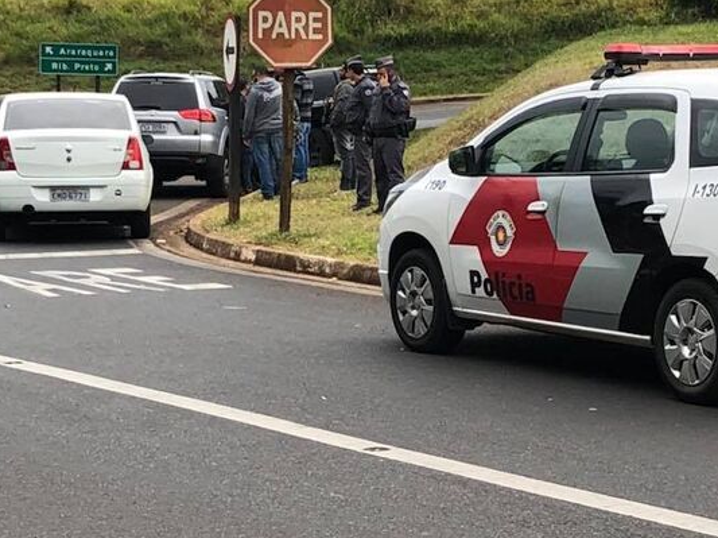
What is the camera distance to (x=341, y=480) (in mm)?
7122

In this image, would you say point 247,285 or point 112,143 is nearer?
point 247,285

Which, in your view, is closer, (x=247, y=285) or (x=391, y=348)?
(x=391, y=348)

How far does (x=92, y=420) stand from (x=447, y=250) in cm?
290

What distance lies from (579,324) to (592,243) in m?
0.48

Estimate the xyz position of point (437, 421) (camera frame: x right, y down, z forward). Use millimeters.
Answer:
(395, 769, 8455)

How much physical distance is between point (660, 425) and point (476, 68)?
1975 inches

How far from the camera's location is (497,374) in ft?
32.7

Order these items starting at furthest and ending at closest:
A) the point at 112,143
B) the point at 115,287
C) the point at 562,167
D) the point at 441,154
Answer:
the point at 441,154, the point at 112,143, the point at 115,287, the point at 562,167

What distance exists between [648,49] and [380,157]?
8209mm

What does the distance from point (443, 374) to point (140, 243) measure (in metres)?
9.01

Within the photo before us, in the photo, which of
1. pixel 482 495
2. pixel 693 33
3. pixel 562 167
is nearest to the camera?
pixel 482 495

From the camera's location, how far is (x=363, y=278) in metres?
14.8

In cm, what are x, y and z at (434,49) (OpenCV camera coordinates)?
(271, -789, 6045)

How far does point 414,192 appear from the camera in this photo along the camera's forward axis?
10914 millimetres

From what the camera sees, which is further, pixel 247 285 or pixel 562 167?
pixel 247 285

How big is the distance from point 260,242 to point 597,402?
824cm

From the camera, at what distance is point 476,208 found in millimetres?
10277

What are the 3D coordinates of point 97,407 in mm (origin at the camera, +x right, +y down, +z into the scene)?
(-1388, 737, 8851)

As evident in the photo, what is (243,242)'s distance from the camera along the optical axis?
55.8 ft

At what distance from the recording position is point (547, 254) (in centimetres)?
972

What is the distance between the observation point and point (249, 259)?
54.0 ft

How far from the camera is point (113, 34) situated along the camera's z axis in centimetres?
6082
